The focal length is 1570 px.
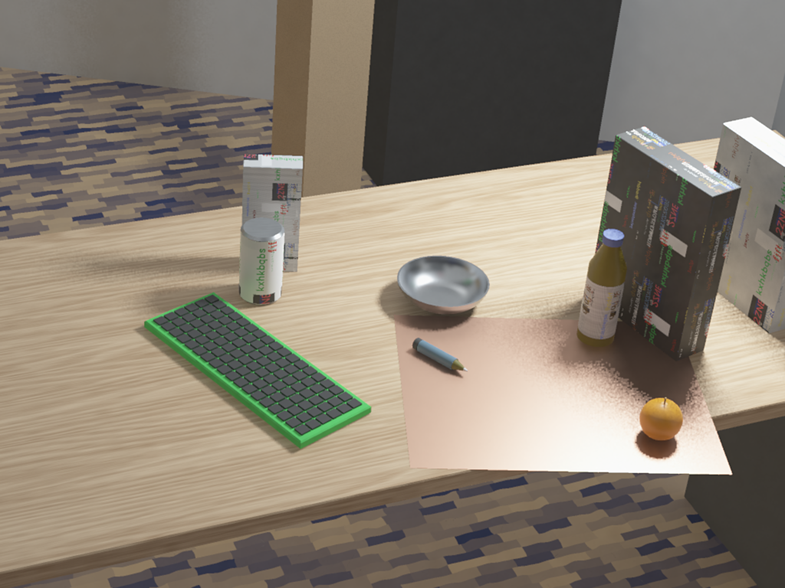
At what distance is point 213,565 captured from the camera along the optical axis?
10.716 ft

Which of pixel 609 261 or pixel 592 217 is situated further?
pixel 592 217

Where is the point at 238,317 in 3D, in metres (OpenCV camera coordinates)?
(-0.231, 0.035, 2.341)

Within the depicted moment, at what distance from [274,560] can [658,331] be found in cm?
123.2

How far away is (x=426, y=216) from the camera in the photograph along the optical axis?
8.725 feet

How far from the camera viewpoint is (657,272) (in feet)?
7.679

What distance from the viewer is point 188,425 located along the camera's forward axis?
214.8 centimetres

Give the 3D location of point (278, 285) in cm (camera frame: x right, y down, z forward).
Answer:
(-17.4, -1.2, 239.6)

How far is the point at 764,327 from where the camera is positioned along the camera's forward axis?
2.447m

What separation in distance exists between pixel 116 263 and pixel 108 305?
0.117m

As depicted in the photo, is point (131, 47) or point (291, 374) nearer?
point (291, 374)

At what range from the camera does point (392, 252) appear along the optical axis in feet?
8.388

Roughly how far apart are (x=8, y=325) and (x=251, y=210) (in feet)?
1.330

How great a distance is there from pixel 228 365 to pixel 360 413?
209mm

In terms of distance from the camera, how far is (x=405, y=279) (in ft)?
8.048

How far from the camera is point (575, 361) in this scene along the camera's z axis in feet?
7.680

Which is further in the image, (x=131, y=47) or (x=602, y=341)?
(x=131, y=47)
